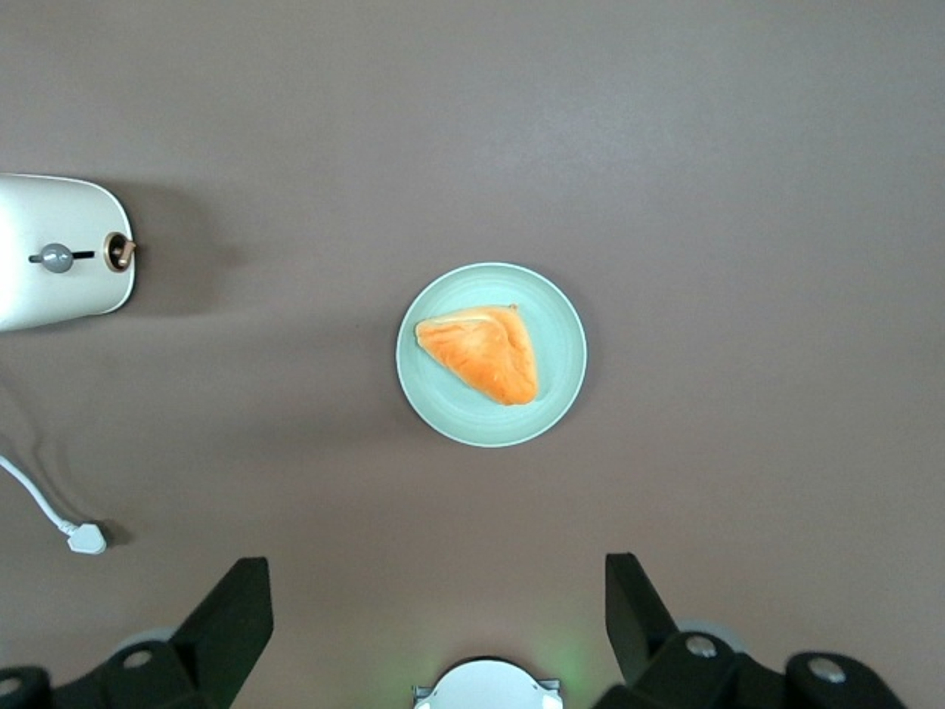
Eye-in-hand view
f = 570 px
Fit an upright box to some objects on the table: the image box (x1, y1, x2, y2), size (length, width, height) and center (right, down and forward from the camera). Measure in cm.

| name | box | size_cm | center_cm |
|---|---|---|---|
| light green plate | [396, 263, 586, 448] | [19.6, 19.3, 2.0] | [2.1, 0.3, 60.9] |

